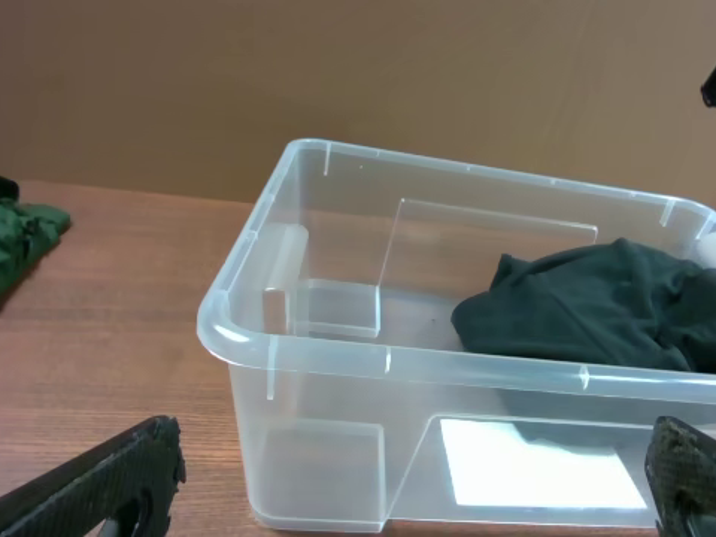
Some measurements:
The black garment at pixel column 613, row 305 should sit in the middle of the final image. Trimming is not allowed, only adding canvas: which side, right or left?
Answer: Right.
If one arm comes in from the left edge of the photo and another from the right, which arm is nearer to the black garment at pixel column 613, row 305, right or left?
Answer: Right.
